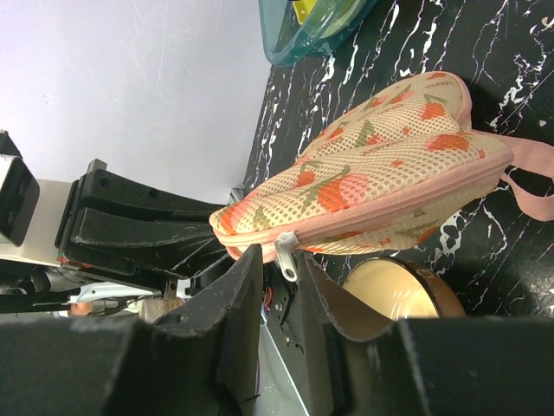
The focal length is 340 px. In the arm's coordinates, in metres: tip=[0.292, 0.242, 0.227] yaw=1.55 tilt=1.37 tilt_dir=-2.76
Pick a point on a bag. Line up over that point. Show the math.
Bag: pixel (402, 160)
Where the gripper would land: (540, 270)
Gap right in the image ≈ 0.021 m, ignoring height (the point only appears left of the landing spot because of the viewpoint)
Gap up in the image ≈ 0.048 m
Image right, in the arm's axes = (cos(yaw), sin(yaw)) = (cos(1.55), sin(1.55)) = (0.021, 1.000)
Image up, in the arm's axes = (-sin(yaw), cos(yaw)) = (-1.000, 0.021)
Move = gap right × image right + gap up × image up = 0.021 × (0.021, 1.000) + 0.048 × (-1.000, 0.021) = (-0.048, 0.022) m
Target = tip + move = (0.292, 0.242) + (-0.048, 0.022) = (0.244, 0.264) m
Length of the move = √((-0.048)² + 0.022²) = 0.053 m
Already lined up (within 0.02 m)? 0.053 ≥ 0.02, so no
